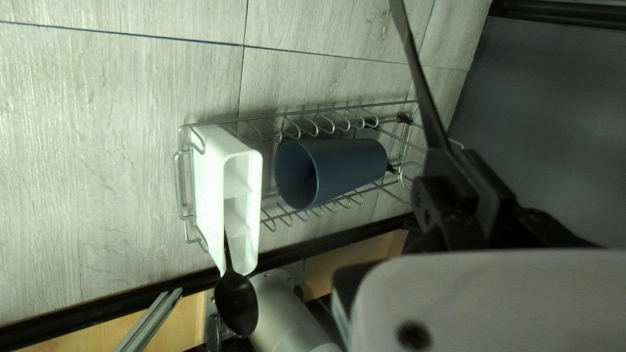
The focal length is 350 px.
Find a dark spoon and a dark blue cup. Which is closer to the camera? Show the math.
Dark spoon: pixel (236, 298), depth ≈ 34.5 cm
Dark blue cup: pixel (328, 171), depth ≈ 42.4 cm
Compare the depths: 34.5 < 42.4
Answer: dark spoon
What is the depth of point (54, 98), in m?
0.316
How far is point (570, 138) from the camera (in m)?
0.585
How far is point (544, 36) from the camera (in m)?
0.589
